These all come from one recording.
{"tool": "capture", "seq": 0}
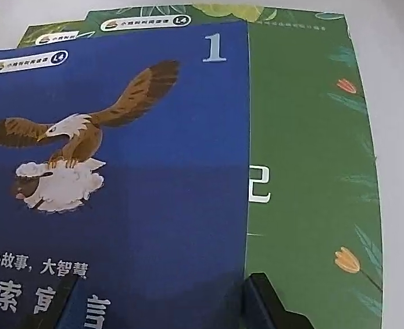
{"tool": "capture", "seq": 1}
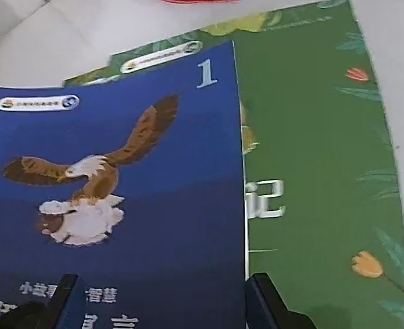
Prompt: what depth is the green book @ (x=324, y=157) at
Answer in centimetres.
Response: Looks like 14.4 cm.

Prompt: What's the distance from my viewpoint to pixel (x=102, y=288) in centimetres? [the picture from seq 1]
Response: It's 13.5 cm away.

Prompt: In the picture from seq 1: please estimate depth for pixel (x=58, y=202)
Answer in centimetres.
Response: I'd say 16.6 cm.

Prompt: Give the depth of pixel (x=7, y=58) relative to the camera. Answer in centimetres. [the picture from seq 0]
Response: 19.2 cm.

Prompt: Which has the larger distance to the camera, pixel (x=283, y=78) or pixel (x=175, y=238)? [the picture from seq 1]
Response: Pixel (x=283, y=78), I'd say.

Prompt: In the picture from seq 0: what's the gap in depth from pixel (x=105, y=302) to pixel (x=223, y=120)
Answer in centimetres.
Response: By about 3.7 cm.

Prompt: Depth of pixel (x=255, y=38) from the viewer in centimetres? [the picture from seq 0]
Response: That's 19.0 cm.

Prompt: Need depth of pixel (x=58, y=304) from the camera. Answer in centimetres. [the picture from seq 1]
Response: 9.0 cm, roughly.

